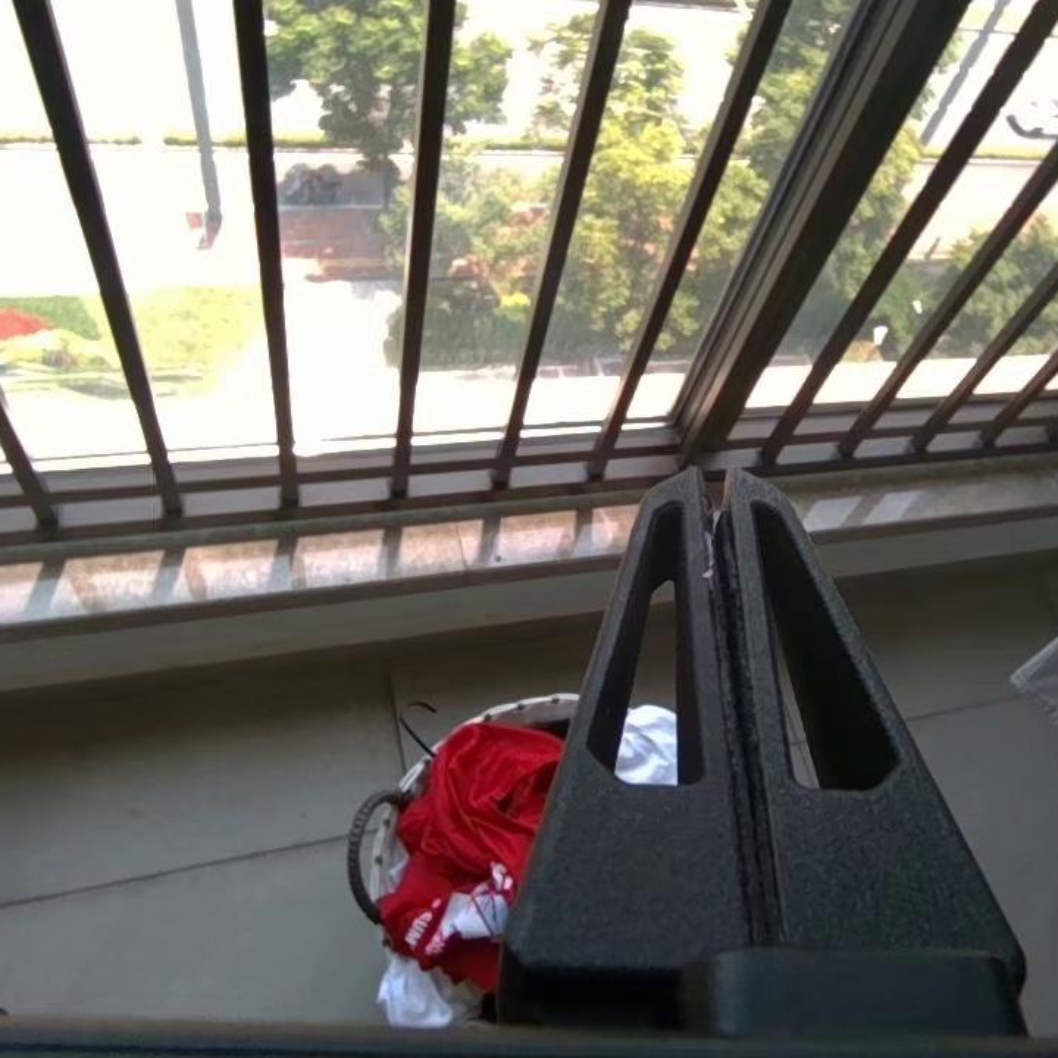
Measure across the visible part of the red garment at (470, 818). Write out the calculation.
Physical size ≈ 25.9 cm
Opposite edges: (428, 967), (497, 725)
Size in the image = √((497 - 428)² + (967 - 725)²) = 252 px
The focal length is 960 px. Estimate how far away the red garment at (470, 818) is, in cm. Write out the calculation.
Depth = focal length · physical size / size in the image = 960 · 25.9 / 252 = 98.7 cm
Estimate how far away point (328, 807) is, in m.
1.354
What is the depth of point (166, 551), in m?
1.168
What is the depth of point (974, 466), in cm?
155.1
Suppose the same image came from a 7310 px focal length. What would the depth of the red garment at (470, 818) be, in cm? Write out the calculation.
Depth = focal length · physical size / size in the image = 7310 · 25.9 / 252 = 751.3 cm
